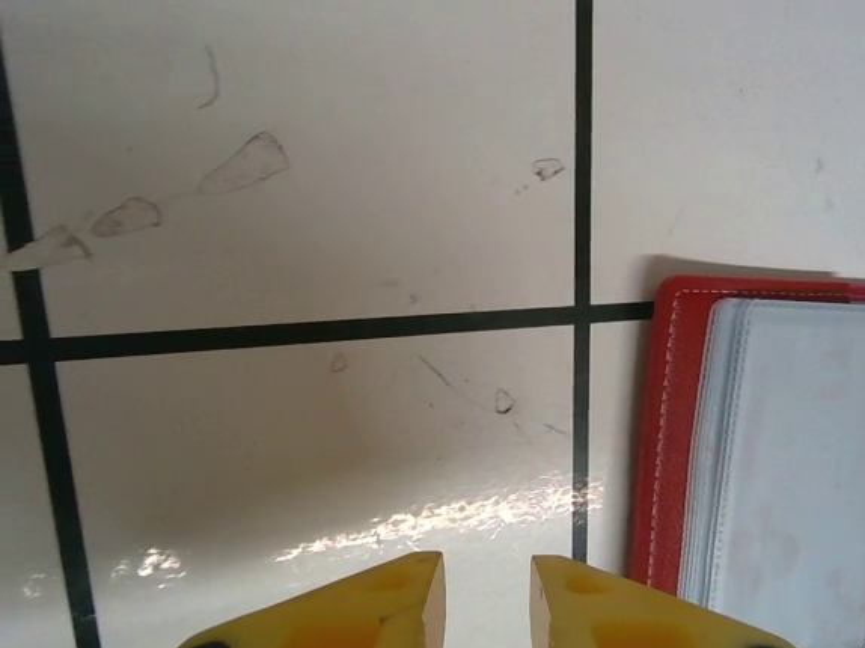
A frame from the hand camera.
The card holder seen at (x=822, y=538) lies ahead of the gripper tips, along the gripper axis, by 47 millimetres.
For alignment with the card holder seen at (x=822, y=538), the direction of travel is right.
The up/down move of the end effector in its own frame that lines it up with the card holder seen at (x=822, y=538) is 34 millimetres down.
